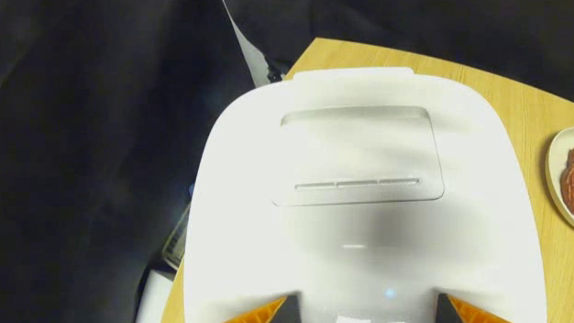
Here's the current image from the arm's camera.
<question>Not the pixel distance, the real one: how far is the rice cooker located at (363,221) from the point at (178,3)? Reply in plain English.</question>
<answer>About 68.1 cm apart.</answer>
<question>What distance is the rice cooker located at (363,221) from the camera at? Reply in plain English.</question>
<answer>It's roughly 16.4 cm from the lens.</answer>
<question>What's the camera's distance to the point at (268,165)? Reply in plain English.</question>
<answer>I'd estimate 20.1 cm.</answer>
